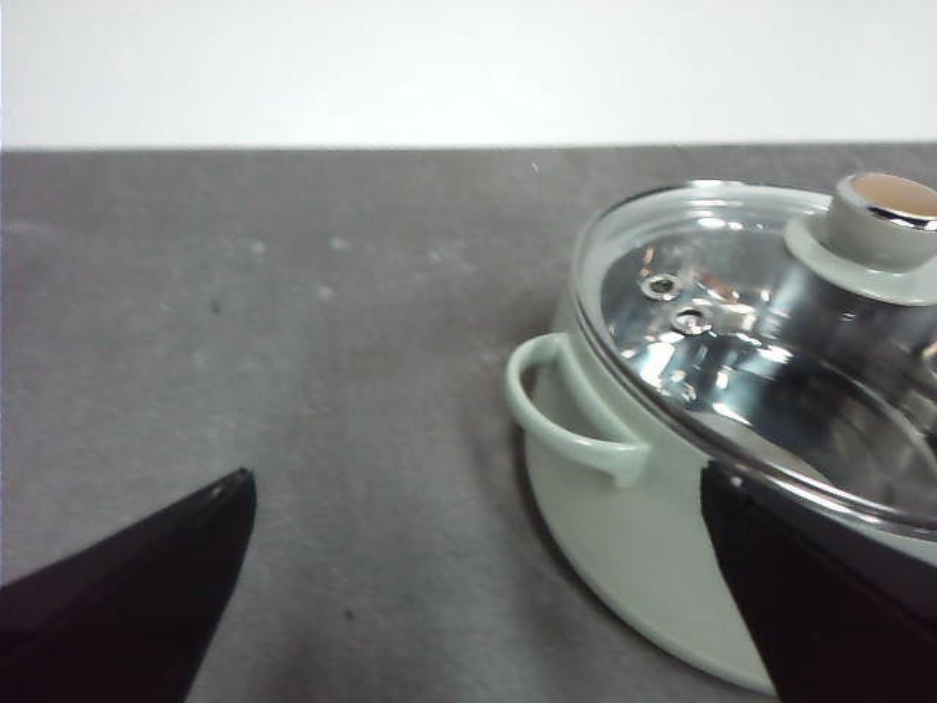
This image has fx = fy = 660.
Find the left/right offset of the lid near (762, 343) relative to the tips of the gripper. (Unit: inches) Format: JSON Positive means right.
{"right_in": 7}
